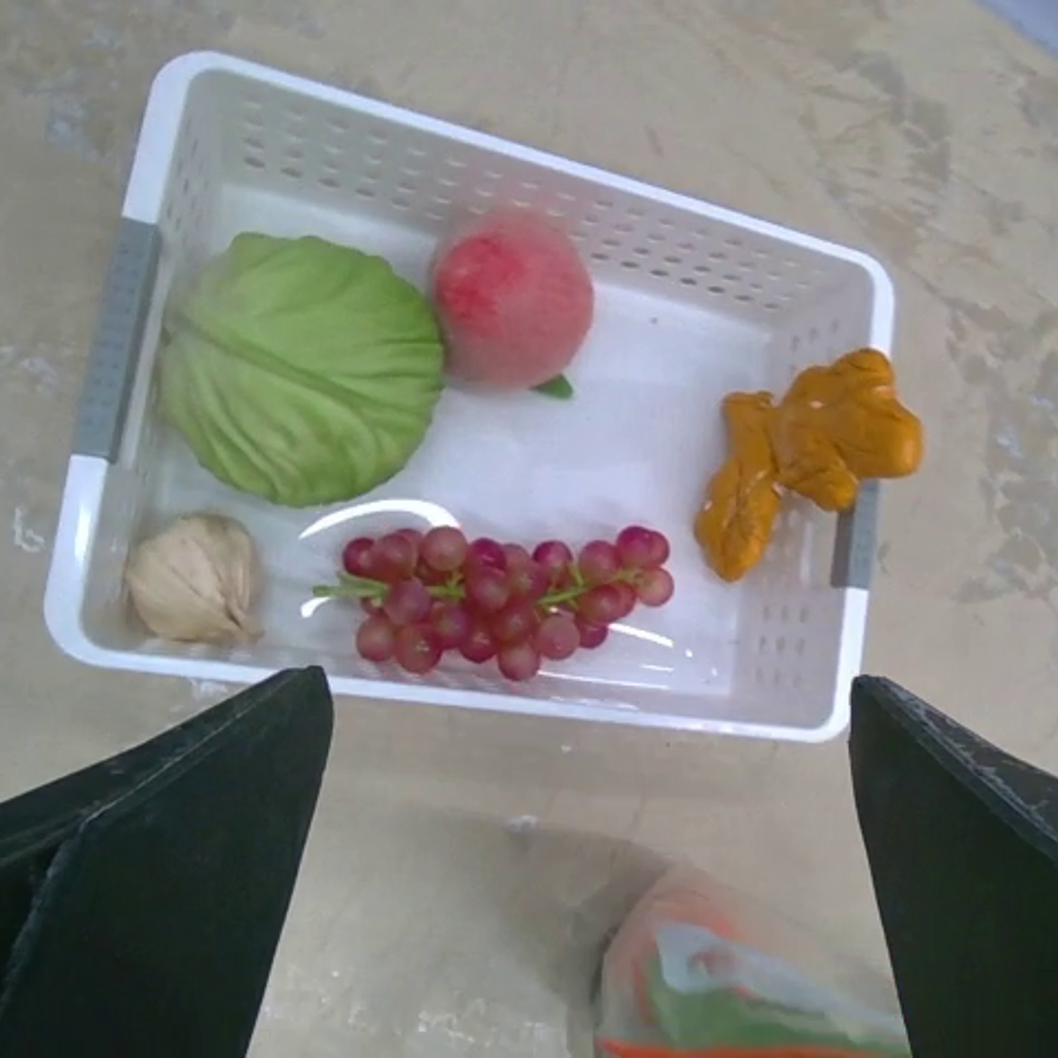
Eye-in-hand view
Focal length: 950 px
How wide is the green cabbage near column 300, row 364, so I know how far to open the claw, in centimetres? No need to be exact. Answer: roughly 9 centimetres
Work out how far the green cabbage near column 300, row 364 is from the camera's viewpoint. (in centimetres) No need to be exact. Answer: roughly 32 centimetres
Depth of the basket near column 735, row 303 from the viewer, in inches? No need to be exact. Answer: roughly 18 inches
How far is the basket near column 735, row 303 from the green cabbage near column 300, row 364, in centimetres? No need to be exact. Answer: roughly 22 centimetres
